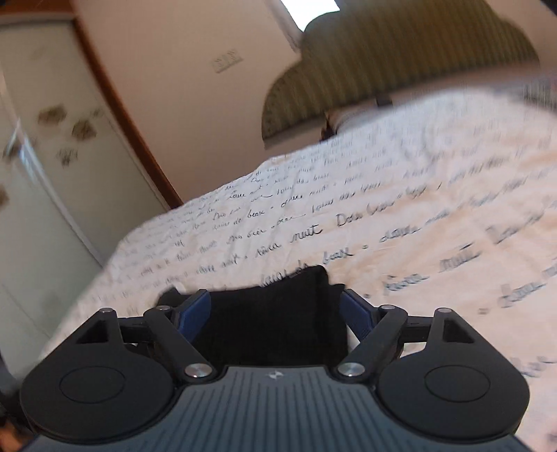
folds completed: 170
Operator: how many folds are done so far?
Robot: 170 folds
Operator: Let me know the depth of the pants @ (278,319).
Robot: about 23.9 cm
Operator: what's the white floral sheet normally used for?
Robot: covering a bed
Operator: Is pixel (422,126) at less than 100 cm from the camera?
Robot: yes
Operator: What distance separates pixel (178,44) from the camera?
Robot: about 117.1 cm
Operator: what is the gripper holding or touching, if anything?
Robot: It's right at the black cloth, but a firm grip isn't clear from this view.
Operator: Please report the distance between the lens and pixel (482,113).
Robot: about 41.3 cm
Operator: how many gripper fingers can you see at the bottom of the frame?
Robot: Two gripper fingers are visible.
